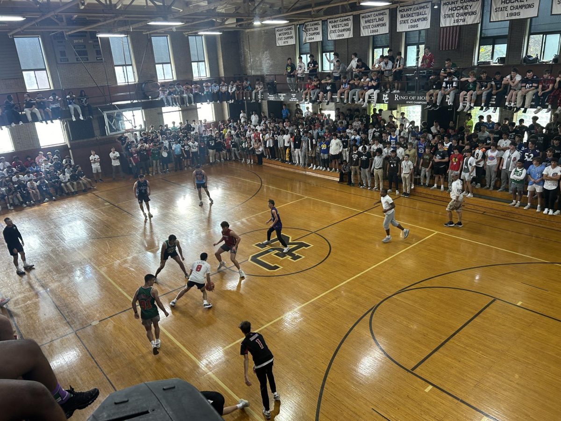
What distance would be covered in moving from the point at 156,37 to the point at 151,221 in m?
16.5

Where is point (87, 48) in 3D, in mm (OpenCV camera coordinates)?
(-11190, -9372, 23219)

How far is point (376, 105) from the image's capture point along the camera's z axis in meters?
23.7

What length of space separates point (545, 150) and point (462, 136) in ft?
8.97

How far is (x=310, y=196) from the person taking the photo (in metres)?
17.1

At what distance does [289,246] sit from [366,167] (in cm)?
632

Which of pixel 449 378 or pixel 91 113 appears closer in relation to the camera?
pixel 449 378

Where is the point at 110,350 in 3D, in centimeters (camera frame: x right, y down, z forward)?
(-345, 283, 809)

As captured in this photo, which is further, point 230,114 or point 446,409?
point 230,114

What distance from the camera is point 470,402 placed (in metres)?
6.23

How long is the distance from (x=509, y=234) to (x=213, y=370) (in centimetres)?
984

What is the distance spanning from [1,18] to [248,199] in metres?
10.5

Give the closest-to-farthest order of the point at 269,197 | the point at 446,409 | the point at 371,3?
the point at 446,409 → the point at 371,3 → the point at 269,197

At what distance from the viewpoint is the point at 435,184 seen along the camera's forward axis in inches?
616

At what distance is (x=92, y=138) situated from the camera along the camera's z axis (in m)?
23.9

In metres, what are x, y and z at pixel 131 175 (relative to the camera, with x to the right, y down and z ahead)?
(-8.66, -2.02, 23.20)

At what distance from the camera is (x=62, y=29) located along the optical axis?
20.3 metres

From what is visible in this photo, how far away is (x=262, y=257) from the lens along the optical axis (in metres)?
11.6

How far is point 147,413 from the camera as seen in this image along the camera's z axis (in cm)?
168

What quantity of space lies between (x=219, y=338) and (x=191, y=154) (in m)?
16.7

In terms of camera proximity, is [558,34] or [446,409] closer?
[446,409]

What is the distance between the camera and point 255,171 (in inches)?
866

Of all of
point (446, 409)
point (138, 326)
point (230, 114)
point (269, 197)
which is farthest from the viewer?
point (230, 114)
